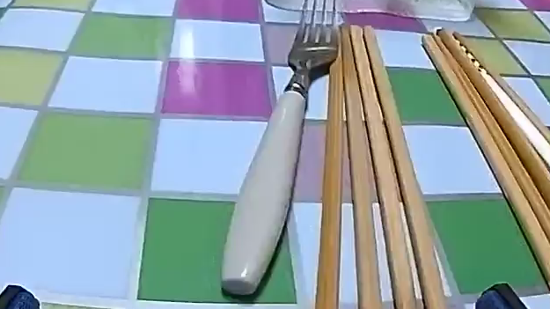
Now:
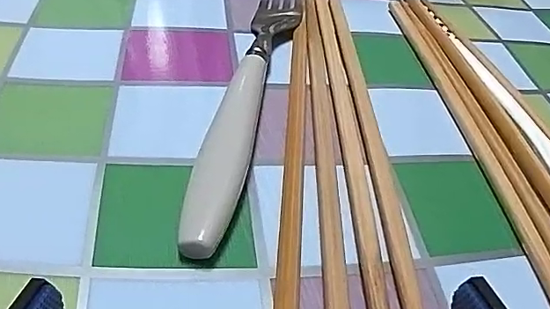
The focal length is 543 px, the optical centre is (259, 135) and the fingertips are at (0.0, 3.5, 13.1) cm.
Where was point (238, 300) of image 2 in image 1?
out of view
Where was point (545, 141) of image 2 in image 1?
out of view
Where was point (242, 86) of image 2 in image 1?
[282, 123]
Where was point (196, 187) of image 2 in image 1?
[239, 225]
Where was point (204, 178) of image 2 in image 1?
[246, 215]
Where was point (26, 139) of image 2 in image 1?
[68, 170]
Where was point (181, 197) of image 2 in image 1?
[224, 234]
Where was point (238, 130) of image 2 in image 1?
[278, 168]
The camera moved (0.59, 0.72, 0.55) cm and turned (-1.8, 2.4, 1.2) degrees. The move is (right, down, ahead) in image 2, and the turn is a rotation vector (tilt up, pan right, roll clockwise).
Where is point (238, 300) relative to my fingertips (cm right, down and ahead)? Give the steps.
Same point in image 1: out of view, so can't triangulate
Estimated depth ≈ 14.3 cm
Right of the camera ≈ -0.6 cm
Down from the camera ≈ 4.5 cm
From the fingertips = (right, down, depth) − fingertips = (-0.6, 4.5, 14.3) − (0.0, 3.5, 13.1) = (-0.6, 1.0, 1.2) cm
Would closing now pinch that exact spot? maybe
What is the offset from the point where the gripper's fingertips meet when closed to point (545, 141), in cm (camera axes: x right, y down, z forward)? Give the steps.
Same point in image 1: out of view, so can't triangulate
Estimated depth ≈ 20.0 cm
Right of the camera ≈ 11.7 cm
Down from the camera ≈ 0.2 cm
From the fingertips = (right, down, depth) − fingertips = (11.7, 0.2, 20.0) − (0.0, 3.5, 13.1) = (11.7, -3.3, 6.9) cm
Would closing now pinch that exact spot? no
